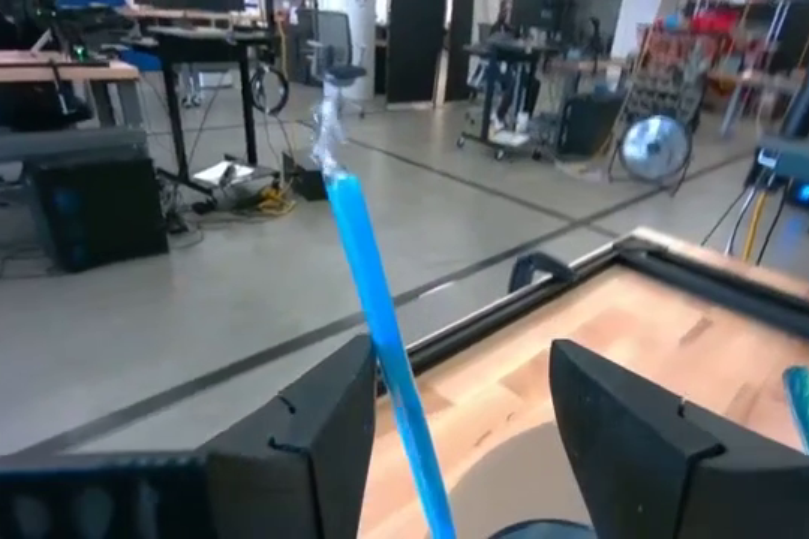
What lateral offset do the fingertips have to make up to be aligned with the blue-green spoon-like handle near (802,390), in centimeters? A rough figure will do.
To line the gripper up with the blue-green spoon-like handle near (802,390), it needs to move 21 centimeters right.

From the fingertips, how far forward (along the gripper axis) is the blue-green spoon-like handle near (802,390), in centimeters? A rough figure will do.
For the fingertips to be even with the blue-green spoon-like handle near (802,390), the arm must advance 15 centimeters.

